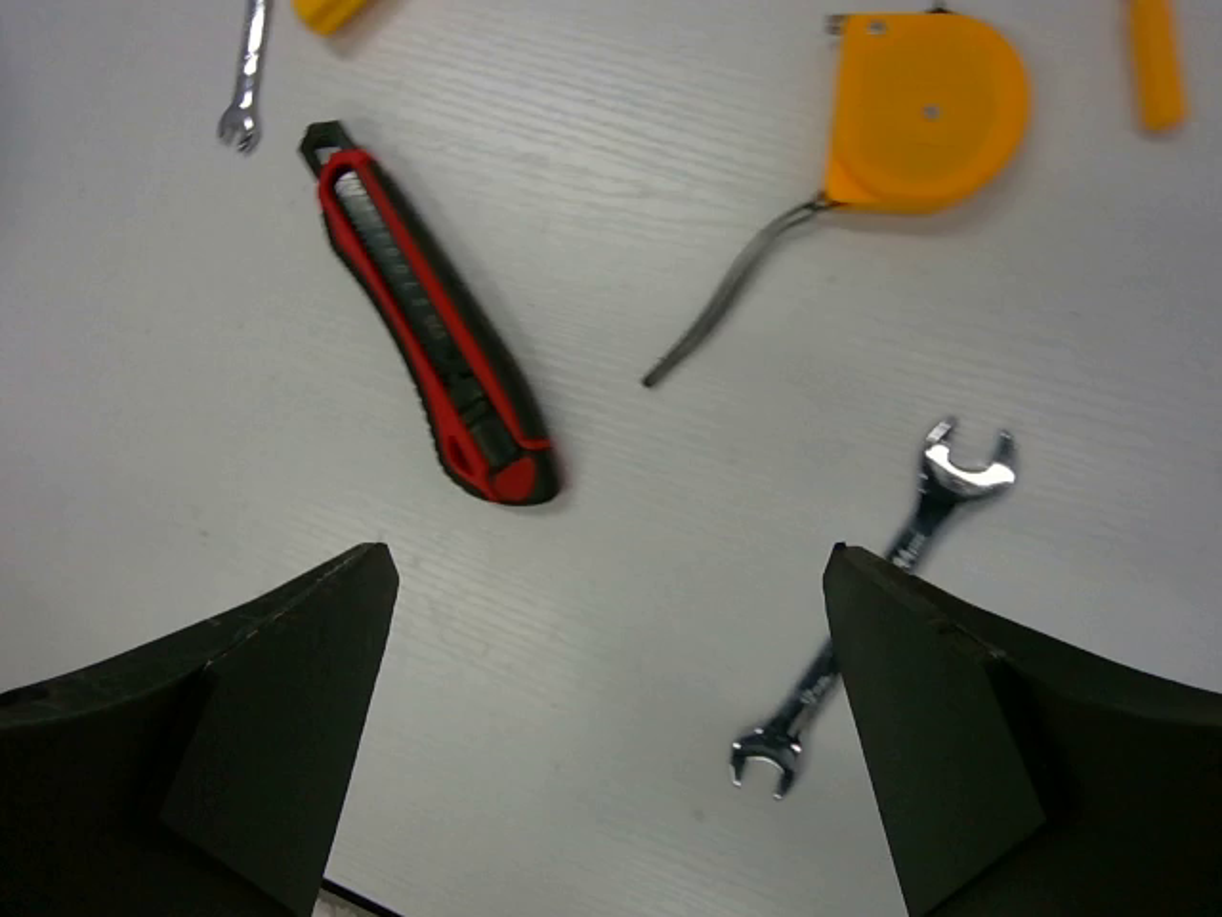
Sweeping a vertical line from the image's left edge toward its right, would it reach the small wrench located at 239,123 before the silver wrench located at 948,486?
Answer:
Yes
To widen the gap between the small wrench located at 239,123 and the silver wrench located at 948,486 by nudging only the silver wrench located at 948,486, which side of the silver wrench located at 948,486 do you touch, left or right, in the camera's view?
Answer:
Left
